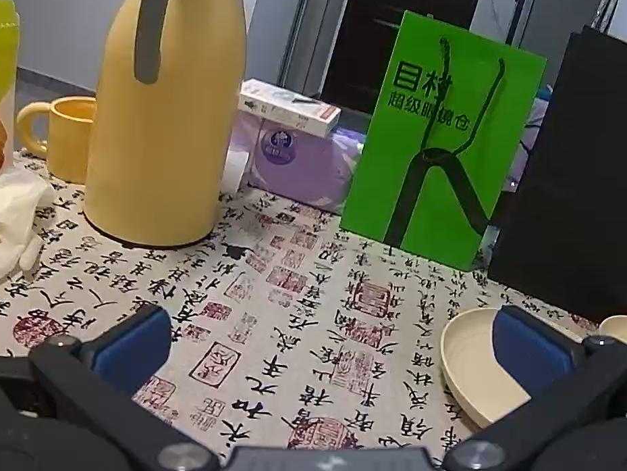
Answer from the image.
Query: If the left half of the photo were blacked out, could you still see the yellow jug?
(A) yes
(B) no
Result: B
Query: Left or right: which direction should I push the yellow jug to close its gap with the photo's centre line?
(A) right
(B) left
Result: A
